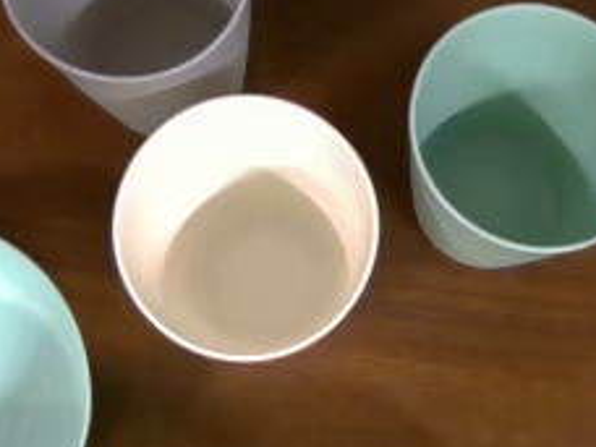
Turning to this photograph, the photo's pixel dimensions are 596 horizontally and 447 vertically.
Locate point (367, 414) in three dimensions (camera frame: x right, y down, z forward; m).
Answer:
(0.026, 0.072, 0.315)

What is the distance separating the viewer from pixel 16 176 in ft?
1.125

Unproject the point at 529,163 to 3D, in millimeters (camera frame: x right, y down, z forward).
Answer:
(91, -23, 328)

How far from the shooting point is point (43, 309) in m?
0.318

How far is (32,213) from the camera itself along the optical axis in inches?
13.35

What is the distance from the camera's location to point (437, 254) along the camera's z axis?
32.8 cm

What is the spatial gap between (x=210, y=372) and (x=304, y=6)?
153 mm

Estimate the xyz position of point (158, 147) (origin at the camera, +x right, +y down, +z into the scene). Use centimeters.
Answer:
(-4.0, -2.2, 25.3)

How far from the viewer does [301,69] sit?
35.0 centimetres

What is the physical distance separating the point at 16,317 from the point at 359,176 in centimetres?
15.1

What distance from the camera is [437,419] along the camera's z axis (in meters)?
0.313

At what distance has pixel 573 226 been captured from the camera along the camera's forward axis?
1.001 feet

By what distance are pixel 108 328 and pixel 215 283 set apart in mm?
44

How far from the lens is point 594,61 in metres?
0.268

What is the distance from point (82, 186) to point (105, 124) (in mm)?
27

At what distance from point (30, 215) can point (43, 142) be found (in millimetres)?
30

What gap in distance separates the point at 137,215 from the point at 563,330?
16.7cm

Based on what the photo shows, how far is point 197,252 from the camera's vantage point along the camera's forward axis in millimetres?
318
